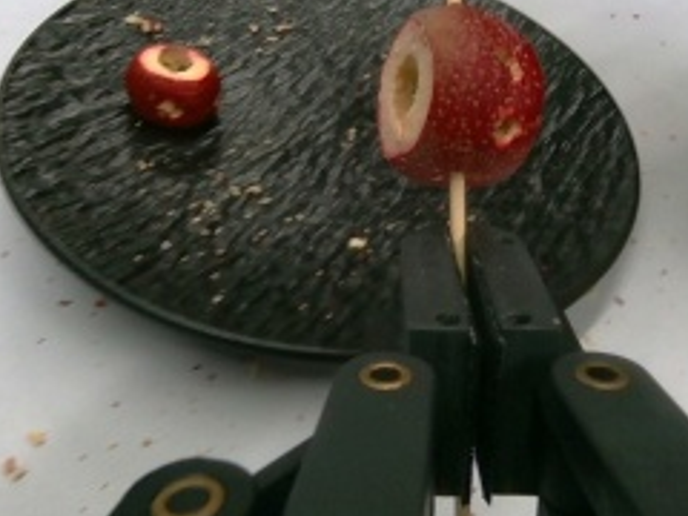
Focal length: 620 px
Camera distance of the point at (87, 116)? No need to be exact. 20 cm, roughly.
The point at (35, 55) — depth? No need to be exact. Looks like 21 cm.
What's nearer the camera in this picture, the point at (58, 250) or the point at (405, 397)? The point at (405, 397) is the nearer one.
